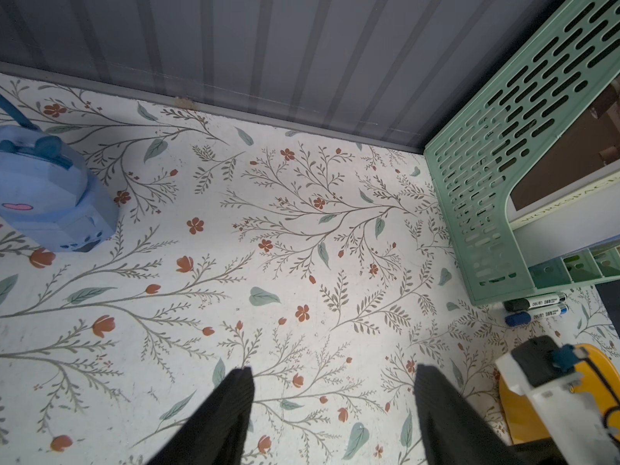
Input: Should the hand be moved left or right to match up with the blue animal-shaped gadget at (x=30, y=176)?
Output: left
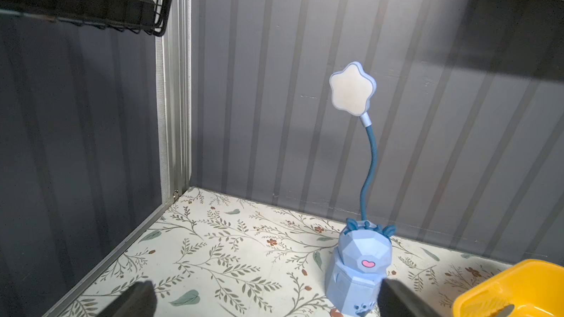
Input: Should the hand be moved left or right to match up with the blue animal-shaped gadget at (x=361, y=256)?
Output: right
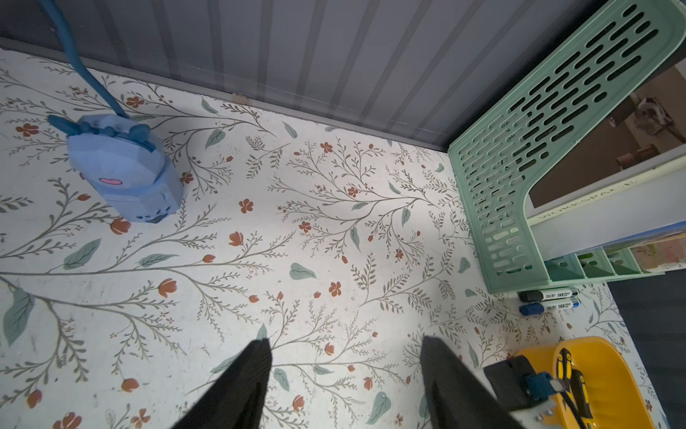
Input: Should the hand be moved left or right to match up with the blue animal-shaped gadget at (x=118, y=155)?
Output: left
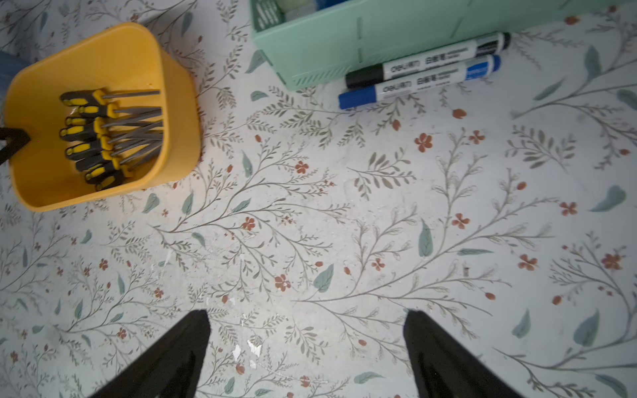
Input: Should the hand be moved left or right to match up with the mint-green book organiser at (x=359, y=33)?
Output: right
